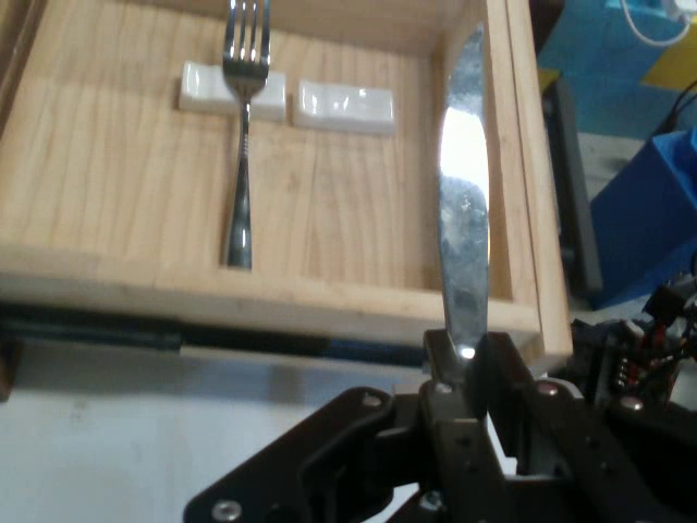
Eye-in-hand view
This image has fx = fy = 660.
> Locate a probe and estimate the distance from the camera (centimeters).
Not in the image
